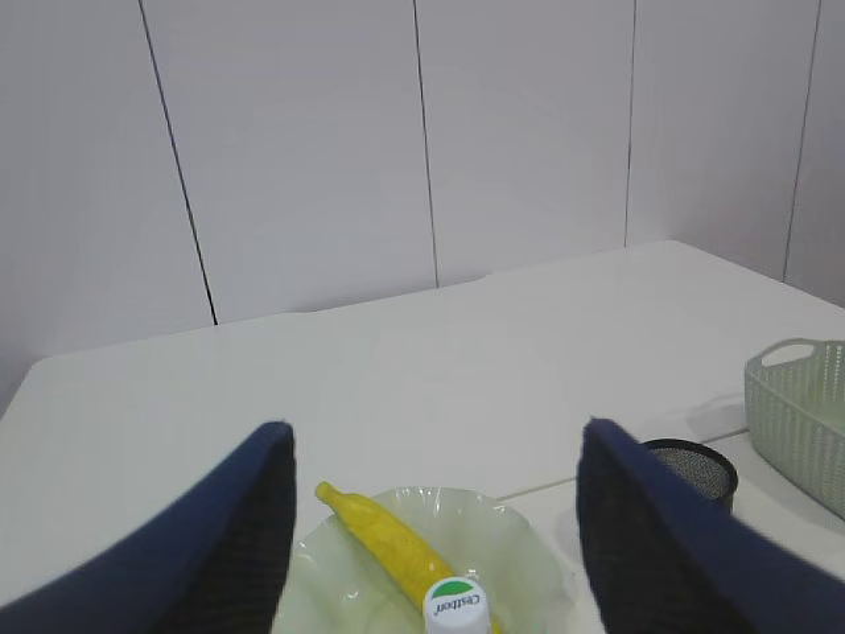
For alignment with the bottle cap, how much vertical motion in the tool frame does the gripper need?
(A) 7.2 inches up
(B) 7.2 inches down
B
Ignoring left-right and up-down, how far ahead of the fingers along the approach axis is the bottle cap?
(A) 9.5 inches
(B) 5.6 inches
B
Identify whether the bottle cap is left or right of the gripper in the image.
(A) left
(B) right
B
